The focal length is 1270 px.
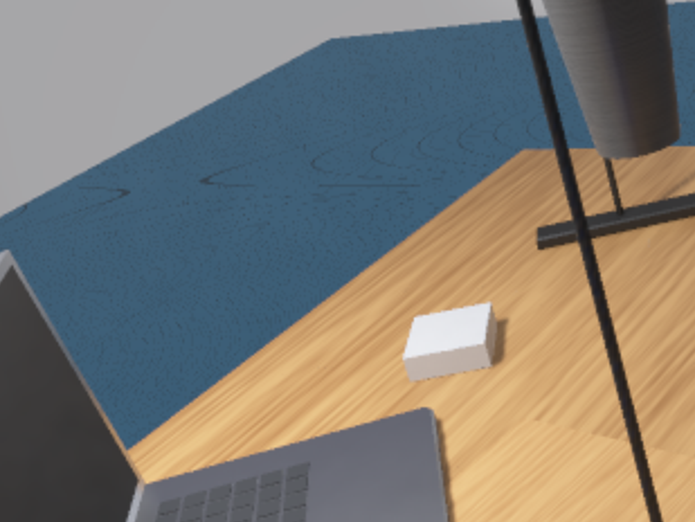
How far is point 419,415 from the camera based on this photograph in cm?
93.1

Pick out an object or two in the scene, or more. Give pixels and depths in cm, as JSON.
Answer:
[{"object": "box", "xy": [450, 343], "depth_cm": 99.9}, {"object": "cup", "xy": [619, 52], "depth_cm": 72.5}]

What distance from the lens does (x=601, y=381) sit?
3.021ft

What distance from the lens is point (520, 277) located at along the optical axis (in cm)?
112.5

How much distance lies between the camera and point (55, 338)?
2.987 ft

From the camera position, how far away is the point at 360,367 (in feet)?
3.475

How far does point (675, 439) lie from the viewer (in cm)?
82.5

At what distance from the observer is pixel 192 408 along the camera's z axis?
1086 mm

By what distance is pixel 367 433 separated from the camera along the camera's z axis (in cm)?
93.1
